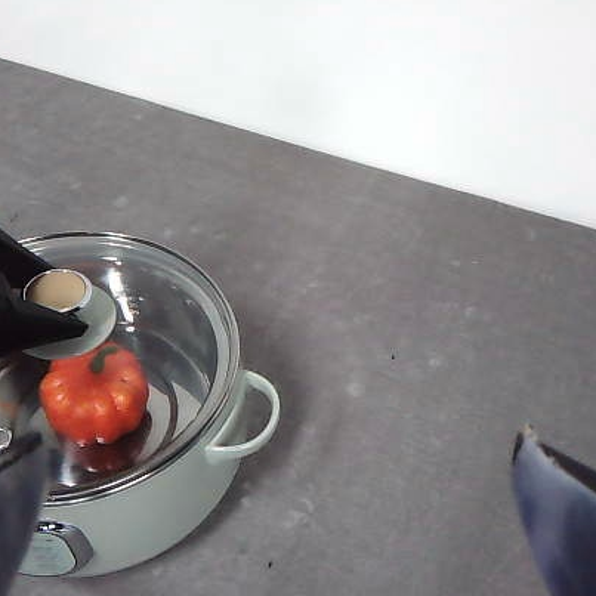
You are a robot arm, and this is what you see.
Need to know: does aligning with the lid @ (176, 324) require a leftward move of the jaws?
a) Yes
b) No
a) Yes
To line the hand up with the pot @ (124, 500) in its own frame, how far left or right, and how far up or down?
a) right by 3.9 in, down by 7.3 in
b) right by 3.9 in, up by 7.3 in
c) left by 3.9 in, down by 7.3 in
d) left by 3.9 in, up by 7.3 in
c) left by 3.9 in, down by 7.3 in
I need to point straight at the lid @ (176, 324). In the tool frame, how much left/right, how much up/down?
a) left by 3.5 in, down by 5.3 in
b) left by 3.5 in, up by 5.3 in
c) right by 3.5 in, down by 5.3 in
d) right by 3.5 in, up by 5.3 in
a) left by 3.5 in, down by 5.3 in
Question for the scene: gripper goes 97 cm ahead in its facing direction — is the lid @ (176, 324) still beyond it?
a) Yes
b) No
b) No
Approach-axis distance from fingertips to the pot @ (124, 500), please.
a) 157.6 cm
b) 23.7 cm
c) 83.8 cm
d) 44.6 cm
b) 23.7 cm
